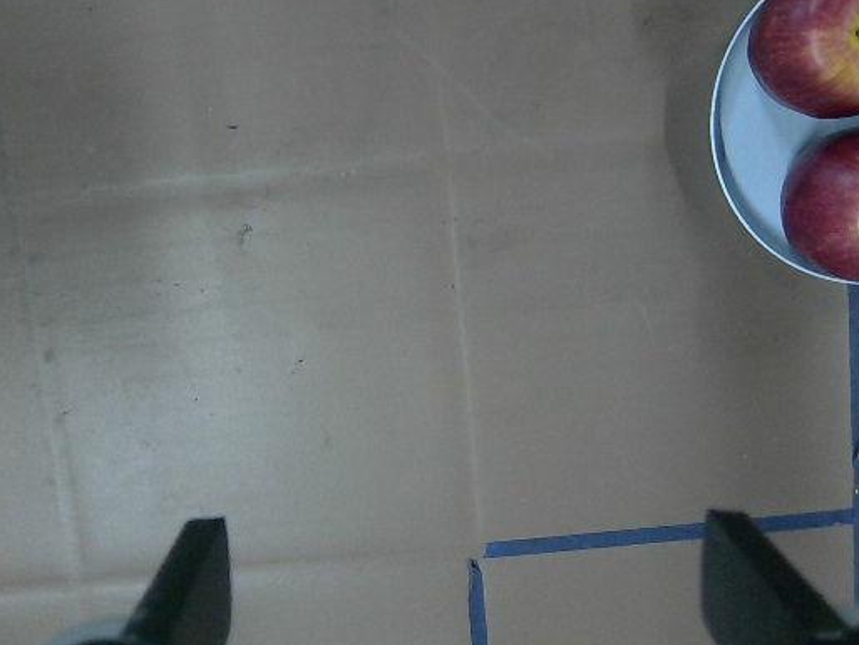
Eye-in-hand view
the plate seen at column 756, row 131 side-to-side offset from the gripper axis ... Right by 183 mm.
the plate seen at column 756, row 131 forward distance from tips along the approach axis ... 288 mm.
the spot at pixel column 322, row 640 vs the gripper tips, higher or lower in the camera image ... Lower.
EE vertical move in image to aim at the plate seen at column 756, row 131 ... Up.
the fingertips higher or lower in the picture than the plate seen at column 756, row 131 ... Lower.
